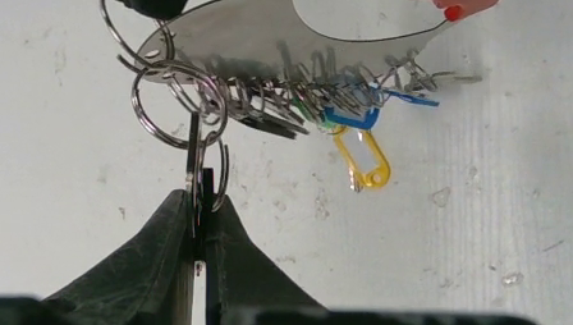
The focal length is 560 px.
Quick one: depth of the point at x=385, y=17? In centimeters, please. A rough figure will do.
35 centimeters.
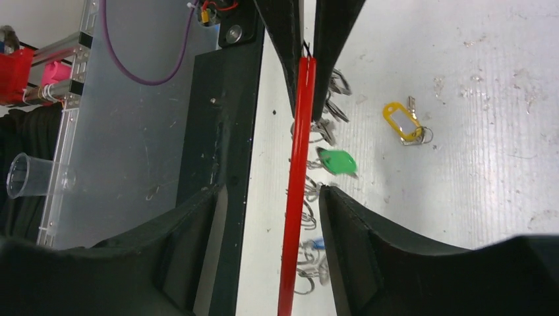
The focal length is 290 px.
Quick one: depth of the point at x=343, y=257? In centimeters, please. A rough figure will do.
10 centimeters.
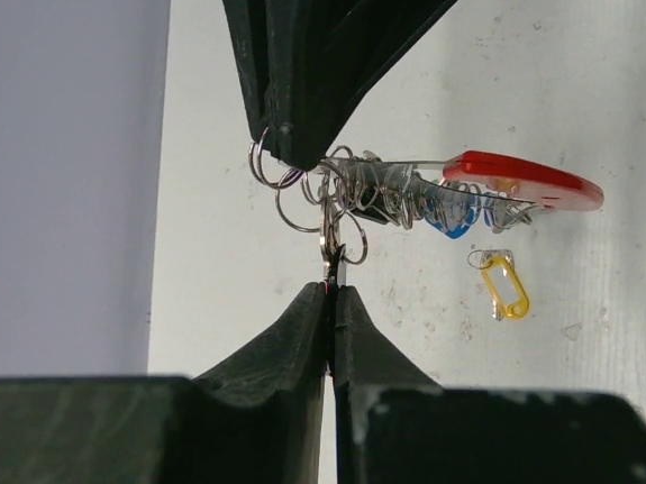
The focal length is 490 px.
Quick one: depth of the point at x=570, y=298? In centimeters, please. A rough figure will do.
33 centimeters.
